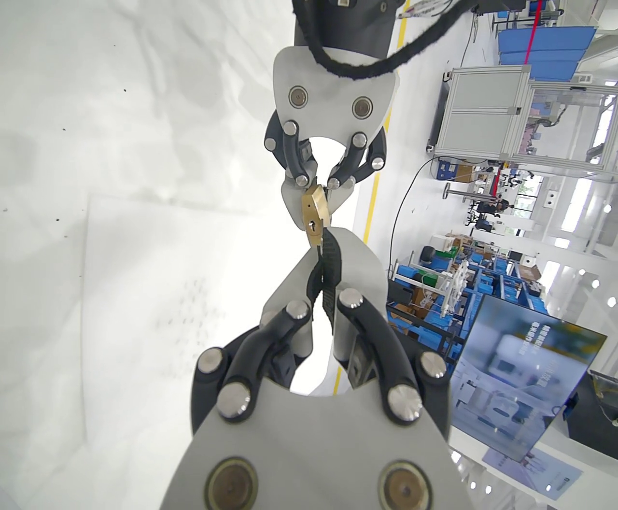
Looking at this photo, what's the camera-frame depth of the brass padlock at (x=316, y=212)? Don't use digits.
Sixteen centimetres.
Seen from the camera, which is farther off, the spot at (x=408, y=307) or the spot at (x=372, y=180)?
The spot at (x=408, y=307).
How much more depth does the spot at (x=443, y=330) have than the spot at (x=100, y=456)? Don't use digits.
One hundred eighty-five centimetres.
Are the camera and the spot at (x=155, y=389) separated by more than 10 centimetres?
Yep.
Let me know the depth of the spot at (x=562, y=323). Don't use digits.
One hundred fifty-six centimetres.
